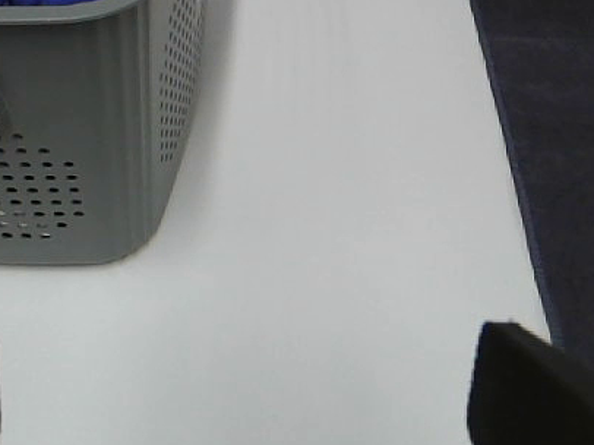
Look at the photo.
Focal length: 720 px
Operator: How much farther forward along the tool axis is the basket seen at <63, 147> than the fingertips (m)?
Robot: 0.226 m.
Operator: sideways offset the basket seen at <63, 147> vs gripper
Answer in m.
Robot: 0.078 m to the left.
